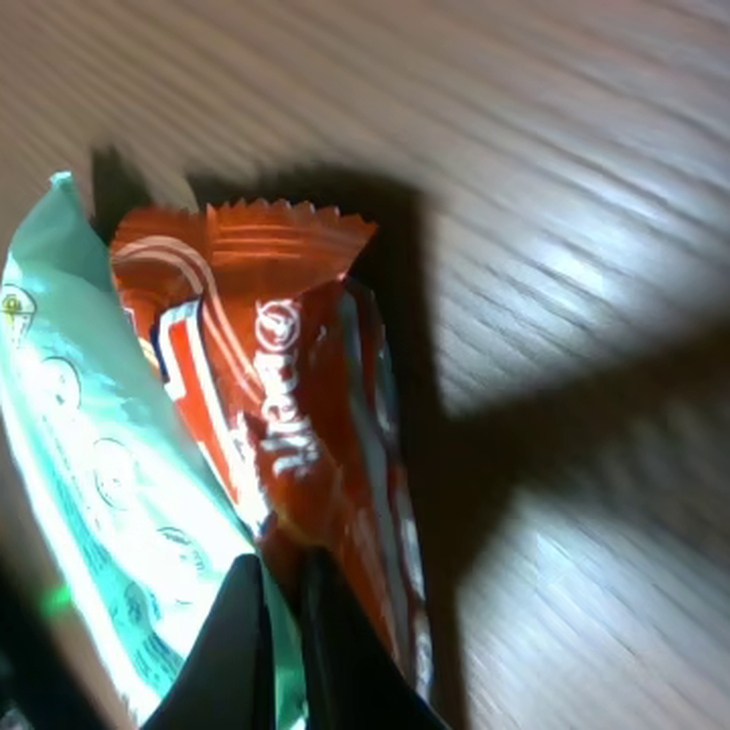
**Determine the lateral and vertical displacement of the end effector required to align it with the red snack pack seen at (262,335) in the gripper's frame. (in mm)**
left by 1 mm, then up by 40 mm

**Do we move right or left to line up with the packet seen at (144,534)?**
left

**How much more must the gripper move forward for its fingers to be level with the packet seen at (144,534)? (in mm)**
around 17 mm

